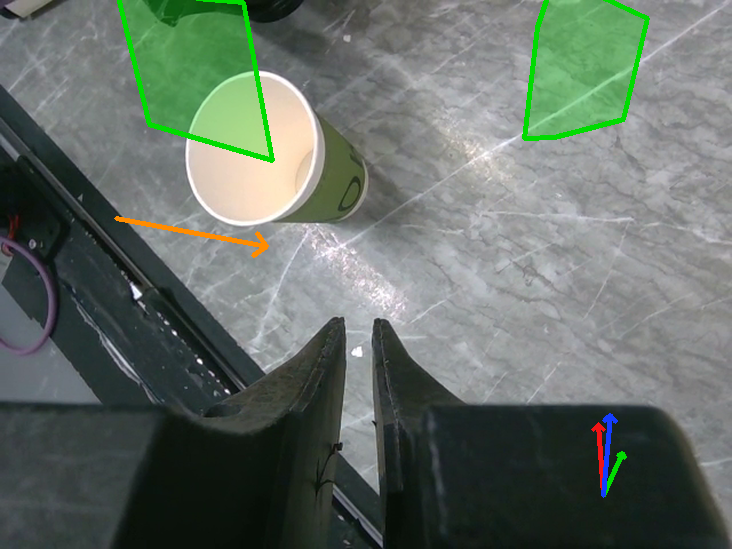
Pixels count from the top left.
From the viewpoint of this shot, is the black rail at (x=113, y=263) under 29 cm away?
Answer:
no
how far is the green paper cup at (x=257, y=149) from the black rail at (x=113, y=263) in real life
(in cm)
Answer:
around 24.3 cm
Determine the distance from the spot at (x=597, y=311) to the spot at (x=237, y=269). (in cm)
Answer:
around 28.2 cm
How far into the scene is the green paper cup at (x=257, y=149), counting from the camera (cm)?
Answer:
around 29.6 cm
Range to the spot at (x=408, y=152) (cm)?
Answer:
around 33.2 cm
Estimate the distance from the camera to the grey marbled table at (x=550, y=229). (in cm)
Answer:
around 29.6 cm
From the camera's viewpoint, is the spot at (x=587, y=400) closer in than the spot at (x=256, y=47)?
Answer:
yes
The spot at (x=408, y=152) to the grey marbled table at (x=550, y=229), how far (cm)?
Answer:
around 11.5 cm
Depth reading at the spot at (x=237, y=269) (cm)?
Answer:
around 38.8 cm
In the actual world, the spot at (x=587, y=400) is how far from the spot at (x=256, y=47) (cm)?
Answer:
around 37.5 cm
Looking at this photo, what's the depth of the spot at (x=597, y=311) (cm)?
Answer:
around 28.6 cm
